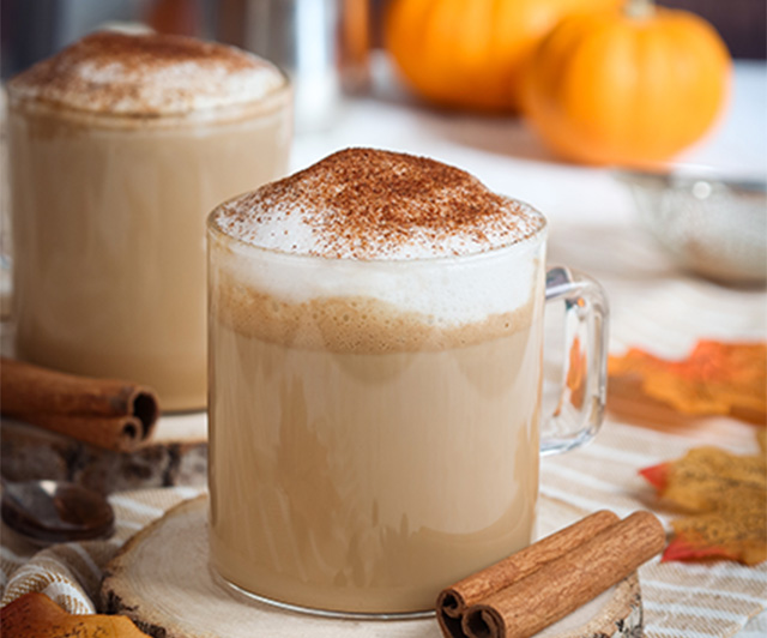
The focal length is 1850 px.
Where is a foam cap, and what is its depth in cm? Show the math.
Location: (148, 74)
Edge pixels: (8, 84), (279, 74)
Size in pixels = √((279 - 8)² + (84 - 74)²) = 271 px
Physical size ≈ 8.1 cm
Depth = focal length × physical size / size in pixels = 1850 × 8.1 / 271 = 55.3 cm
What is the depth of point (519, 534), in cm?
45.9
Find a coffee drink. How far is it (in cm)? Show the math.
Location: (370, 383)
Edge pixels: (352, 609), (388, 152)
Size in pixels = √((388 - 352)² + (609 - 152)²) = 458 px
Physical size ≈ 10.8 cm
Depth = focal length × physical size / size in pixels = 1850 × 10.8 / 458 = 43.6 cm
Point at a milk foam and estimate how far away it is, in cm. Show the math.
Location: (385, 238)
Edge pixels: (210, 223), (543, 252)
Size in pixels = √((543 - 210)² + (252 - 223)²) = 334 px
Physical size ≈ 7.7 cm
Depth = focal length × physical size / size in pixels = 1850 × 7.7 / 334 = 42.6 cm
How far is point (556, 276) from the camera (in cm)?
47.3
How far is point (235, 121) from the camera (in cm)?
54.8
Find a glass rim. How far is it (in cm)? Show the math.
Location: (390, 263)
Edge pixels: (207, 234), (543, 241)
Size in pixels = √((543 - 207)² + (241 - 234)²) = 336 px
Physical size ≈ 7.9 cm
Depth = focal length × physical size / size in pixels = 1850 × 7.9 / 336 = 43.5 cm
